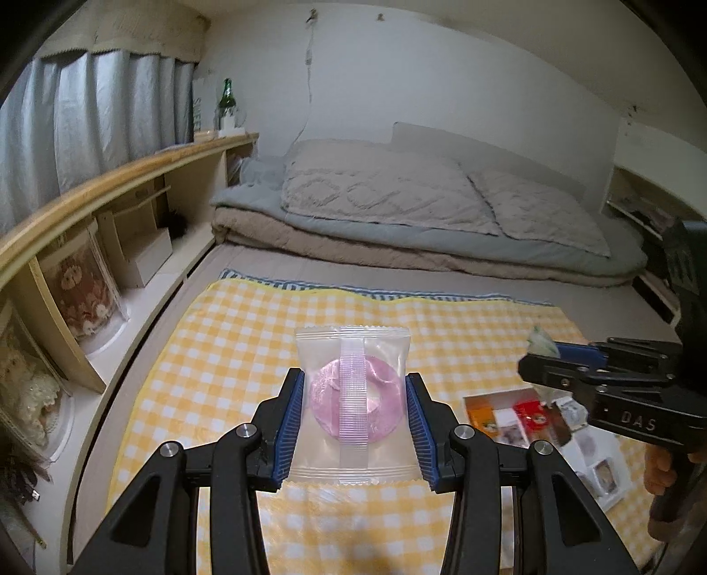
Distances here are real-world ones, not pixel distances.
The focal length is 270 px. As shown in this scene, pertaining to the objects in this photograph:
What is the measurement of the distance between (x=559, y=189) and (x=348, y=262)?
123.3 cm

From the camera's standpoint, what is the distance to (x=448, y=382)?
17.32 inches

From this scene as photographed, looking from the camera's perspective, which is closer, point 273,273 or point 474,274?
point 273,273

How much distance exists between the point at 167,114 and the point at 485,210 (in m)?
1.17

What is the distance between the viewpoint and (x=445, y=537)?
23.4 cm

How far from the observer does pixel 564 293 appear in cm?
74.6

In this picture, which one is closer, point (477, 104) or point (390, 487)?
point (390, 487)

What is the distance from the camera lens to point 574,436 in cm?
32.8

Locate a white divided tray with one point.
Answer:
(592, 460)

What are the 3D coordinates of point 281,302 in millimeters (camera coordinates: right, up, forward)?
(-137, 11, 550)

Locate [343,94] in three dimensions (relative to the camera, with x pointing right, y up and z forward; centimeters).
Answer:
(-2.3, 82.7, 85.9)

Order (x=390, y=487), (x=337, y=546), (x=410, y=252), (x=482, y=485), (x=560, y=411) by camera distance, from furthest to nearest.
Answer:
(x=410, y=252), (x=560, y=411), (x=390, y=487), (x=337, y=546), (x=482, y=485)

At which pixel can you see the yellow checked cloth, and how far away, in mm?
(248, 336), 461 mm

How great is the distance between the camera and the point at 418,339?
51.9 centimetres

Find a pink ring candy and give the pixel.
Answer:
[356, 404]

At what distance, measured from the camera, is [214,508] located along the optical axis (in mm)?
44

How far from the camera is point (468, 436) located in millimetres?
70

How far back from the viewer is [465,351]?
0.50 meters

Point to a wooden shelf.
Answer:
(89, 195)

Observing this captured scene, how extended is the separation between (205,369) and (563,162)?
1654 mm

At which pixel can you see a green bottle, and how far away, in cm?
[226,97], 76.4 cm

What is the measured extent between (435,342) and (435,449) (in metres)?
0.47
